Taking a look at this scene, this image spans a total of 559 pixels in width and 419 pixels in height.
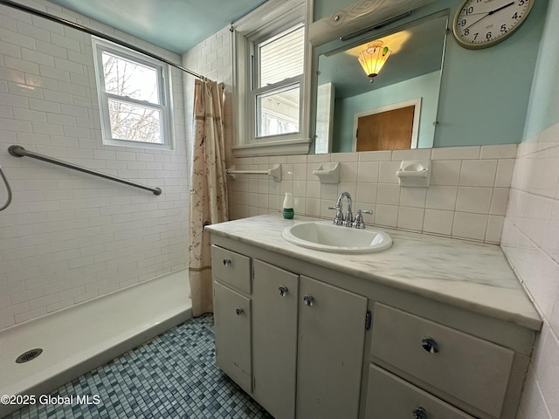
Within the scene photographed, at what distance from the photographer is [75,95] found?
5.35 ft

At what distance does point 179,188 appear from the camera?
2322mm

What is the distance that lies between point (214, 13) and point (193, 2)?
6.3 inches

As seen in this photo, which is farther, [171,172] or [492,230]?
[171,172]

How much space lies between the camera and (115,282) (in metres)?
1.96

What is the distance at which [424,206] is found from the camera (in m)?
1.03

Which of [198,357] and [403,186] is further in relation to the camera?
[198,357]

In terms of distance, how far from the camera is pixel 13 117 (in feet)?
4.64

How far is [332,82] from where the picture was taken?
128cm

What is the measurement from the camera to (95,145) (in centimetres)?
175

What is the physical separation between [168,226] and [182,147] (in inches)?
33.8

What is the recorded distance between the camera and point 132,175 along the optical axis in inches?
77.8

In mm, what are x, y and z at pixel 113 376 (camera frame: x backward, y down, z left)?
(-1243, 966, 961)

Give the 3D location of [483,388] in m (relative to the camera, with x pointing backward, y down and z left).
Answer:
(-0.50, 0.42, -0.48)

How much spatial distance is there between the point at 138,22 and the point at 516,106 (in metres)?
2.43

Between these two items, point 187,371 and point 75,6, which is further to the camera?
point 75,6

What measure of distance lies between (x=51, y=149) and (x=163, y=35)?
129cm

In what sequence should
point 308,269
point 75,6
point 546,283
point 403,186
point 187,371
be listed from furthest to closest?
point 75,6 → point 187,371 → point 403,186 → point 308,269 → point 546,283

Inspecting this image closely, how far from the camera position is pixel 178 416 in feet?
3.43

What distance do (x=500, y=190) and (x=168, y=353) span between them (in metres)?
2.00

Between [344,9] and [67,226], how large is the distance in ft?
7.82

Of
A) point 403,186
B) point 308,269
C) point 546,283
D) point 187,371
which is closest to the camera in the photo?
point 546,283

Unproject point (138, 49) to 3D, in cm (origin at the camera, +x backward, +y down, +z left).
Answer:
(-146, -108, 95)
